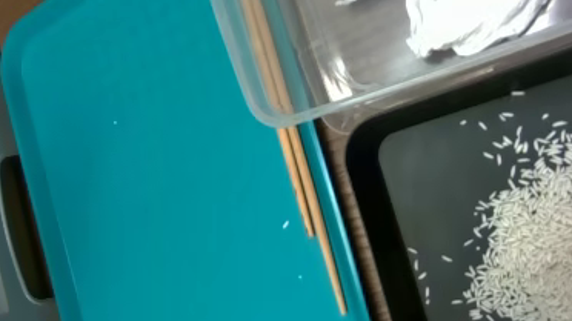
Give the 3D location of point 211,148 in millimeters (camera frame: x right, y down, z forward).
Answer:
(-60, -10, 397)

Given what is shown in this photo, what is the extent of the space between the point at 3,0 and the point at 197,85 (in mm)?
271

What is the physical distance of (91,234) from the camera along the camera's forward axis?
0.456m

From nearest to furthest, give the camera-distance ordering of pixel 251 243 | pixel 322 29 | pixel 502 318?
1. pixel 502 318
2. pixel 322 29
3. pixel 251 243

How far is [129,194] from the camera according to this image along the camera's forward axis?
0.433 meters

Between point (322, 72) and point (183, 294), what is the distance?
214mm

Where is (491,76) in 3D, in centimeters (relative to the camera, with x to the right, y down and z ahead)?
(11.9, -4.9, 31.0)

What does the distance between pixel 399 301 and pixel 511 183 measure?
101 millimetres

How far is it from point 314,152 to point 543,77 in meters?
0.141

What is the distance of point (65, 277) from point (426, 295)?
33.8 centimetres

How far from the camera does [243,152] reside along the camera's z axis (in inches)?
15.17

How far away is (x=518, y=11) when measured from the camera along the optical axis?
0.941 feet

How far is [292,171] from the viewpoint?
0.364 metres

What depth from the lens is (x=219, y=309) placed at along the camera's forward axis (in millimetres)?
400

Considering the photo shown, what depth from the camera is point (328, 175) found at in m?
0.346

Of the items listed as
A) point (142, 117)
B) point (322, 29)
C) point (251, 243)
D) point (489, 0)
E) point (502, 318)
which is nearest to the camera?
point (489, 0)

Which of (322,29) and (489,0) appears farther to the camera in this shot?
(322,29)

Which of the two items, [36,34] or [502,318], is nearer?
[502,318]

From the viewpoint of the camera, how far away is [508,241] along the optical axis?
31.3 cm

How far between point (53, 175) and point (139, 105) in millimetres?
132

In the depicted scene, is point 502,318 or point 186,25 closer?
point 502,318

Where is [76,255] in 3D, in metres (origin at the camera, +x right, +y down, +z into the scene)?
(-0.206, 0.093, 0.466)

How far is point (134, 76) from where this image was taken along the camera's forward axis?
426 millimetres
